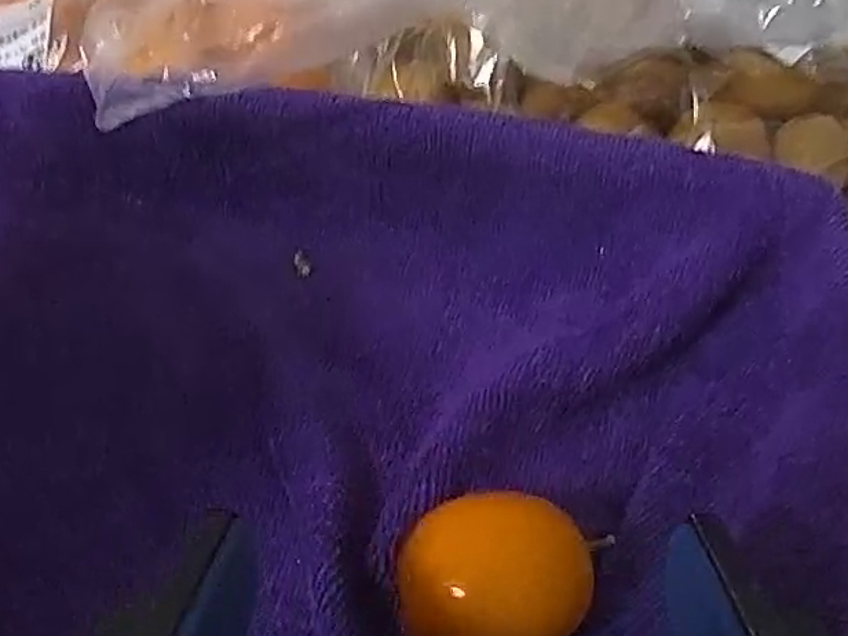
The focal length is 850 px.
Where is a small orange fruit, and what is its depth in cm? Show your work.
Position in the image: (497, 581)
Edges: (394, 583), (595, 583)
Size in pixels = 595 - 394 = 201 px
Physical size ≈ 3.3 cm
Distance from the camera = focal length · physical size / size in pixels = 850 · 3.3 / 201 = 14.0 cm
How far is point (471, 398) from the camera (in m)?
0.168
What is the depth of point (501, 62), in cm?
19.4
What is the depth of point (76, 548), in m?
0.156
